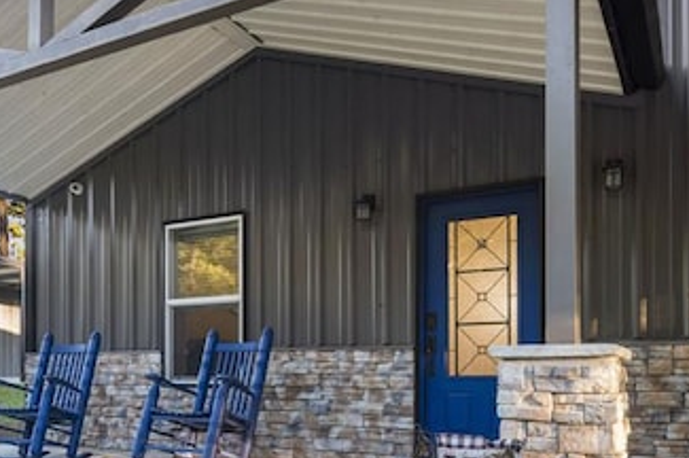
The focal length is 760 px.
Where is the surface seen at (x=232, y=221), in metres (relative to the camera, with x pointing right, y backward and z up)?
(-0.91, -6.15, 0.06)

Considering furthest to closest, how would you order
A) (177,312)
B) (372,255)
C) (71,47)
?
(177,312)
(372,255)
(71,47)

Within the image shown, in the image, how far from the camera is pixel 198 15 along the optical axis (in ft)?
11.1

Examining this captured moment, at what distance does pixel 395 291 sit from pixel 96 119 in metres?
3.00

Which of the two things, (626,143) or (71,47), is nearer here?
(71,47)

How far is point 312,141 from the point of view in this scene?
576 centimetres

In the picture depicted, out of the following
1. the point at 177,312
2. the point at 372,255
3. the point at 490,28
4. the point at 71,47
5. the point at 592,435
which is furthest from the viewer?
the point at 177,312

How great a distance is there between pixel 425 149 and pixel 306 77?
47.2 inches

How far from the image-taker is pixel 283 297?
5.74 m

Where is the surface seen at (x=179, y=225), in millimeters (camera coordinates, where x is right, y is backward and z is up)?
(-1393, -6404, 24)

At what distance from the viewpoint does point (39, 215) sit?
23.8 feet

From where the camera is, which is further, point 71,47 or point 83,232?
point 83,232

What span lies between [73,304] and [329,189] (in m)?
2.89

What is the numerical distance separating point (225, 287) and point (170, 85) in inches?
67.3

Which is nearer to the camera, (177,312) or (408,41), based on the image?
(408,41)

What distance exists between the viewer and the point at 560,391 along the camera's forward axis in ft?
7.94

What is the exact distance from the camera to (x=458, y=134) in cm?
514

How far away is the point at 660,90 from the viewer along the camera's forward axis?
4.53 metres

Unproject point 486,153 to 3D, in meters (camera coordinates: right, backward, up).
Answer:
(0.92, -5.01, 0.49)

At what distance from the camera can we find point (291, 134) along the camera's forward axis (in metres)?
5.86

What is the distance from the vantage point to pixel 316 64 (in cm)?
580

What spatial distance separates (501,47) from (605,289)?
1.56 m

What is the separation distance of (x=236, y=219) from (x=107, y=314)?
1606 mm
